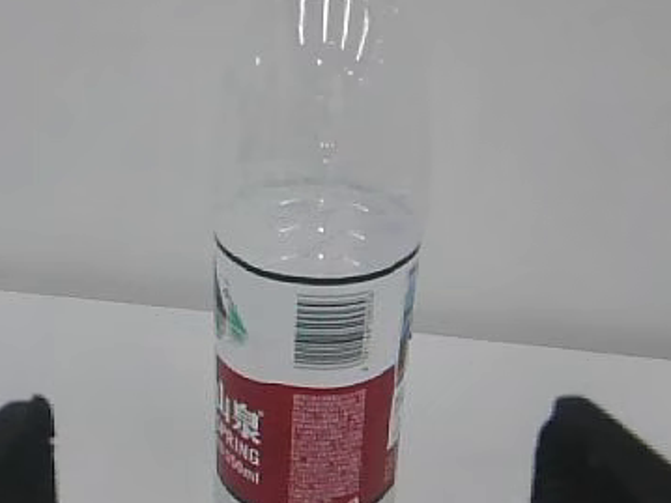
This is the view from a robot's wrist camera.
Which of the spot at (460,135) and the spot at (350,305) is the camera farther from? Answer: The spot at (460,135)
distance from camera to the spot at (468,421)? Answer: 40.2 centimetres
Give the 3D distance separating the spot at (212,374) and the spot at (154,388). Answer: 2.7 centimetres
